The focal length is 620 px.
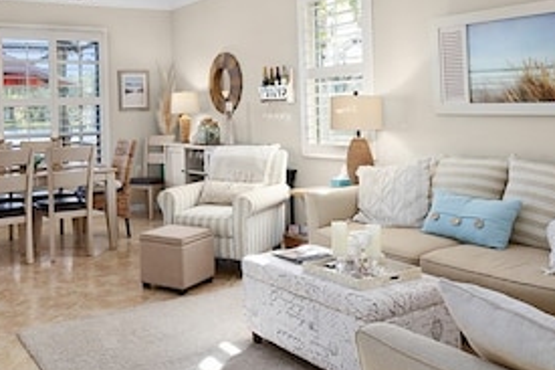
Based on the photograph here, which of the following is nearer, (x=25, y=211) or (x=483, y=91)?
(x=483, y=91)

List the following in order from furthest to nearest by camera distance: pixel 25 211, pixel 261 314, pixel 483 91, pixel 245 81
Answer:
pixel 245 81 → pixel 25 211 → pixel 483 91 → pixel 261 314

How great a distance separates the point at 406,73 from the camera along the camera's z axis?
15.8 feet

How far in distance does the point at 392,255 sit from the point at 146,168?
16.1ft

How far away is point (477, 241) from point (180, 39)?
204 inches

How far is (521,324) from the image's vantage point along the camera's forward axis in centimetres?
154

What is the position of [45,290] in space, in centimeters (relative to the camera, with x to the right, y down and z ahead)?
(-171, 76, 449)

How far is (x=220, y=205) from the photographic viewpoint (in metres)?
5.39

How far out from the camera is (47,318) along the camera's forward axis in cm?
392

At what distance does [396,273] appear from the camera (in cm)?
308

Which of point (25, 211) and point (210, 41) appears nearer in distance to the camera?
point (25, 211)

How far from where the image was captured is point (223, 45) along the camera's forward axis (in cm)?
689

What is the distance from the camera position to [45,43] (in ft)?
23.1

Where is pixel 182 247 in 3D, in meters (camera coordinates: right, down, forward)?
(-0.68, 0.42, 4.38)

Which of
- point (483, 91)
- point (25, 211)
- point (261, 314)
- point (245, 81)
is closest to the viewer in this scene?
point (261, 314)

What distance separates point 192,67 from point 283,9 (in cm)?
201

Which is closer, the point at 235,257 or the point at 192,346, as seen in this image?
the point at 192,346

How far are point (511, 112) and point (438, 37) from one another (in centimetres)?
75

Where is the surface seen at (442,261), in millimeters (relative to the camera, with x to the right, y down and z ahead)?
(839, 377, 3465)

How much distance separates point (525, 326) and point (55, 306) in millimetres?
3359

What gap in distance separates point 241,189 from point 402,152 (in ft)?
4.47

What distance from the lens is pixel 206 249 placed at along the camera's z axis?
15.1 feet

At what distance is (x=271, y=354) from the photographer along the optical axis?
11.3ft
